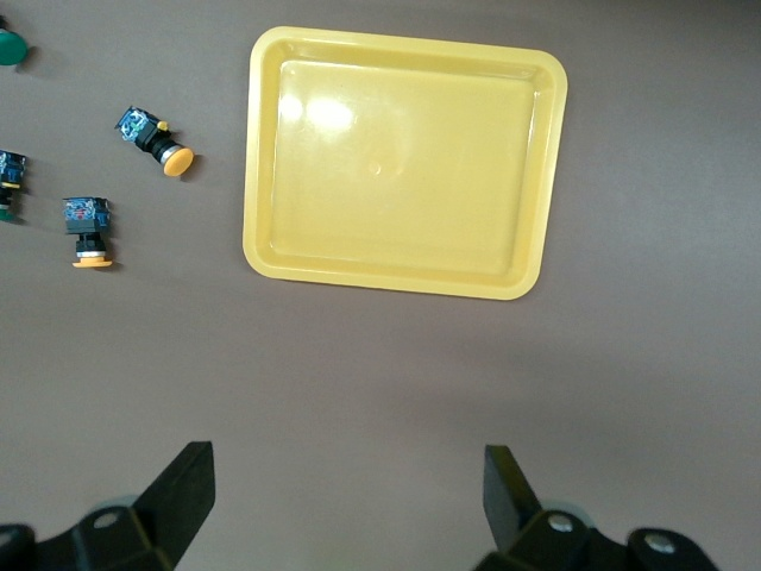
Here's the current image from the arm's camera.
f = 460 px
Q1. Does the yellow tray stretch wider than 50 centimeters?
A1. No.

